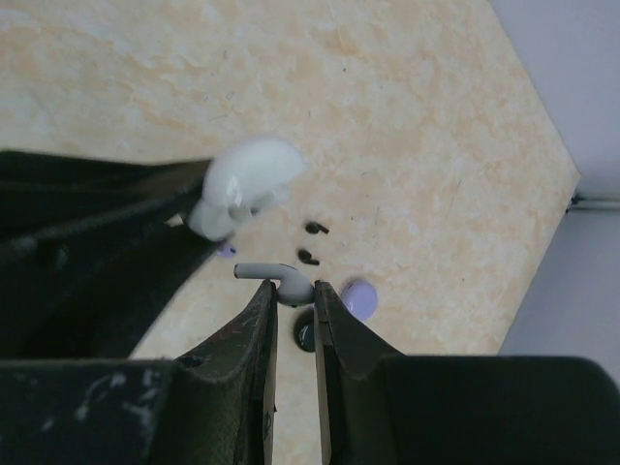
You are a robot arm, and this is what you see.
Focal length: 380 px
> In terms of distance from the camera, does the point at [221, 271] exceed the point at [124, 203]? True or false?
true
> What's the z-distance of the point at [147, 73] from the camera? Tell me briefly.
Roughly 33.4 cm from the viewpoint.
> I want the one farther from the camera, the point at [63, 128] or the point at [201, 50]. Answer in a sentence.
My answer is the point at [201, 50].
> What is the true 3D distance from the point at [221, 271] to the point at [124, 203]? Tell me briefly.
Roughly 27.2 cm in a straight line.
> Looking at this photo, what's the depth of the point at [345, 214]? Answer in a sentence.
I'd say 45.9 cm.
